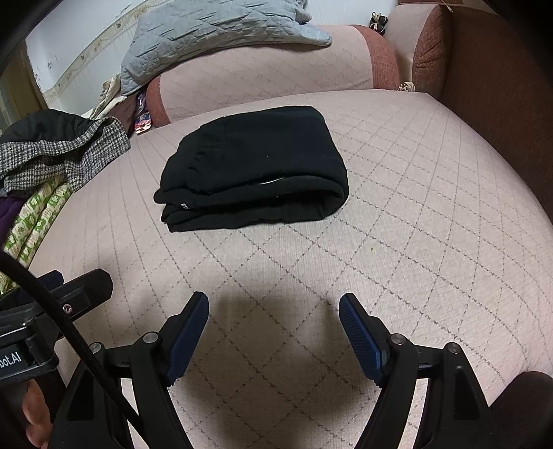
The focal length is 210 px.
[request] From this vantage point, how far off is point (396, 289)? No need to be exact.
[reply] Approximately 0.13 metres.
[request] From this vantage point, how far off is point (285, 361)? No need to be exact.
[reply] Approximately 0.12 metres.
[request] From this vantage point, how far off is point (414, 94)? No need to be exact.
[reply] Approximately 0.39 metres.
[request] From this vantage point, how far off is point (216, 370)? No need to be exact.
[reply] Approximately 0.12 metres.
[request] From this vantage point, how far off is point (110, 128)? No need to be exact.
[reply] Approximately 0.45 metres.
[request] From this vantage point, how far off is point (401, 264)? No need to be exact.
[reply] Approximately 0.14 metres.
